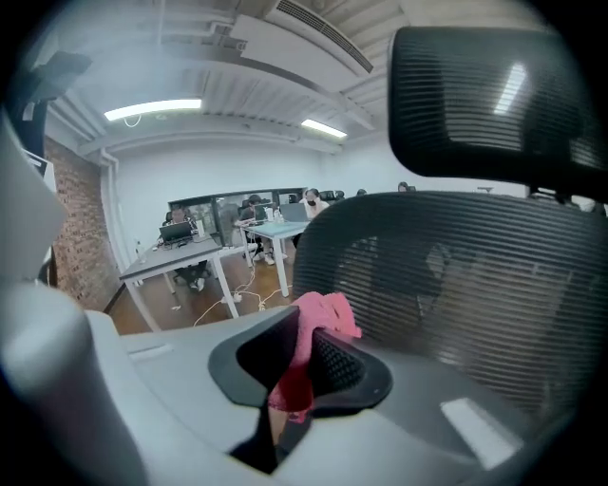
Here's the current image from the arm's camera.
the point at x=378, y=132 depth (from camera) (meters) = 2.82
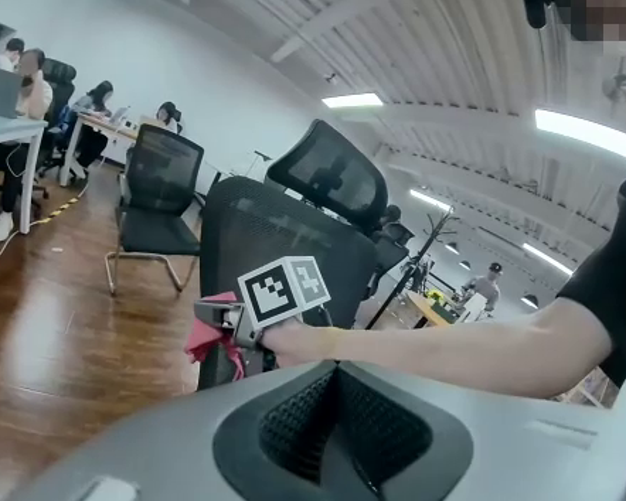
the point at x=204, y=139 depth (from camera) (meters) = 2.98
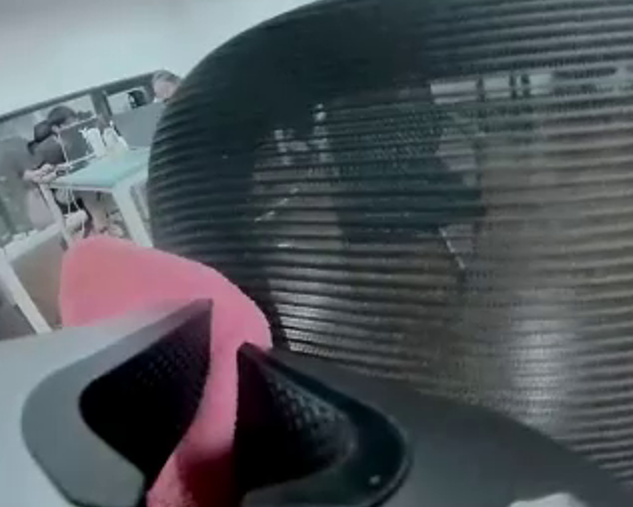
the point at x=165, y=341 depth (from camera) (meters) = 0.09
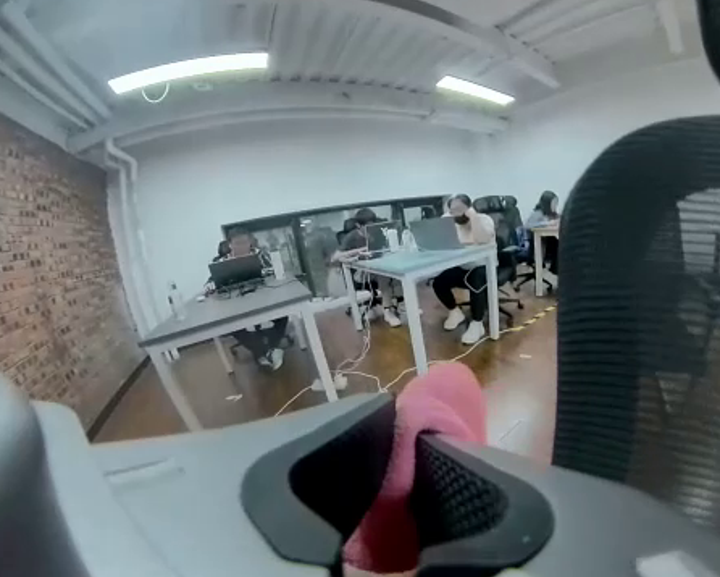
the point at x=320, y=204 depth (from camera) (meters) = 3.28
